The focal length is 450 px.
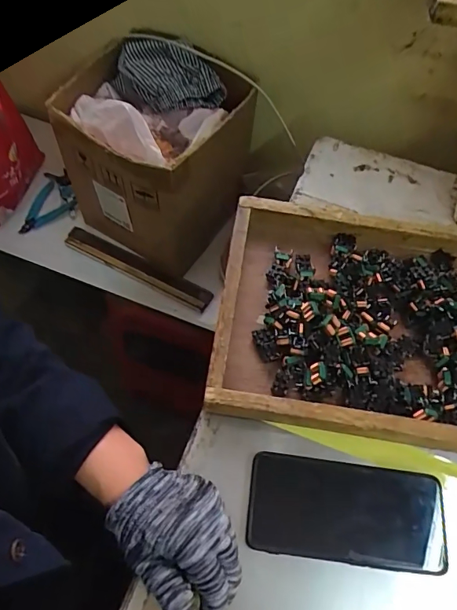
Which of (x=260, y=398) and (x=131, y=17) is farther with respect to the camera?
(x=131, y=17)

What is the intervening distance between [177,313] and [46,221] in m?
0.320

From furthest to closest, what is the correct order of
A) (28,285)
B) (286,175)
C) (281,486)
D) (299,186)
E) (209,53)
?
(28,285) → (286,175) → (209,53) → (299,186) → (281,486)

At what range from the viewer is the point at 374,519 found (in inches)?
14.86

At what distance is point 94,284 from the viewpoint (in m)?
0.770

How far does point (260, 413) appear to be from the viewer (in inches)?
16.06

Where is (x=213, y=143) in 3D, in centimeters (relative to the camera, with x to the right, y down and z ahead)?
(-2.2, -23.6, 66.2)

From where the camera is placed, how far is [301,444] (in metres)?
0.426

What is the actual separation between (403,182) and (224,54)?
11.88 inches

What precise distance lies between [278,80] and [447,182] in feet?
1.239

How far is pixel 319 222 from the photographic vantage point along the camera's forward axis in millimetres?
507

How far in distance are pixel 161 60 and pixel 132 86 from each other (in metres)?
0.061

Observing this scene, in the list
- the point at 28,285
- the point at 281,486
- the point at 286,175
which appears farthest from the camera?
the point at 28,285

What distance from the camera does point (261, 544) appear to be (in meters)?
0.362

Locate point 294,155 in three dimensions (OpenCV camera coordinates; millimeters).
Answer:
(108, -242, 733)

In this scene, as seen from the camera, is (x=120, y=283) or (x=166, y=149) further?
(x=120, y=283)

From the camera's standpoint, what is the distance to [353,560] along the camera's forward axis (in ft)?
1.187

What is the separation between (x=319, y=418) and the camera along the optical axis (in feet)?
1.290

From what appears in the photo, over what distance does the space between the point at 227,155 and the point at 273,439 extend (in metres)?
0.442

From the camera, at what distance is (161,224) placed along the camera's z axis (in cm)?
65.1

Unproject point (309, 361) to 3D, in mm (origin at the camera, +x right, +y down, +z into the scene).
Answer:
(77, 54, 429)

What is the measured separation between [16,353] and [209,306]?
15.39 inches

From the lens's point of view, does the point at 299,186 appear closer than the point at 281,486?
No
